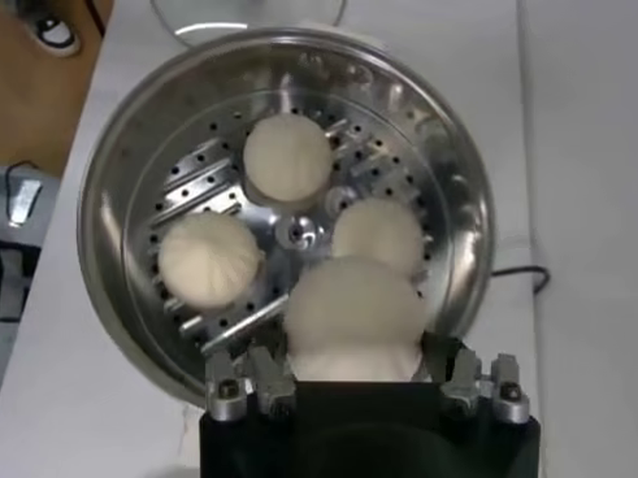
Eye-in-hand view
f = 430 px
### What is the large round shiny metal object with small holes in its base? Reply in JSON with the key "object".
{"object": "steamer"}

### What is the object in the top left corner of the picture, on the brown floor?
a shoe

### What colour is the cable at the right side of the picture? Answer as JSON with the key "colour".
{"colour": "black"}

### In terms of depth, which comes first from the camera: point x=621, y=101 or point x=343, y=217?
point x=343, y=217

